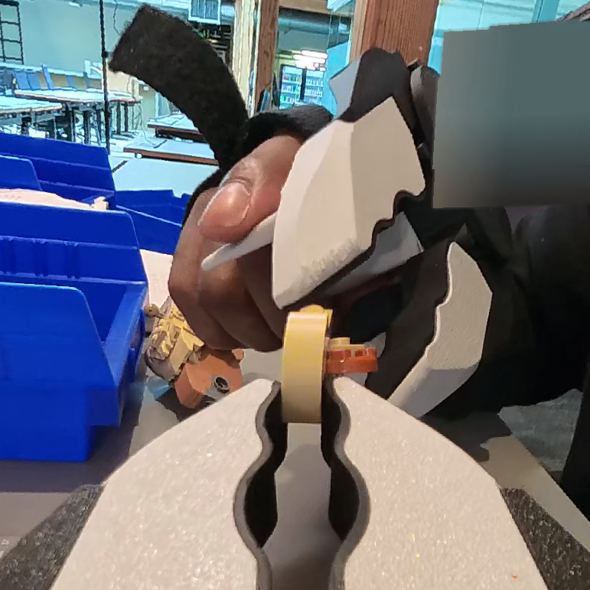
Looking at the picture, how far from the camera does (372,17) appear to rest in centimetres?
172.7

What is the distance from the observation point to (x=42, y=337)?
303mm

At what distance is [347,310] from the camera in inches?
8.74

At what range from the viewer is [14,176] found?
0.646 metres

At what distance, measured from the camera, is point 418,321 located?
172 millimetres

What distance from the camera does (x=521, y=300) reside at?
425mm
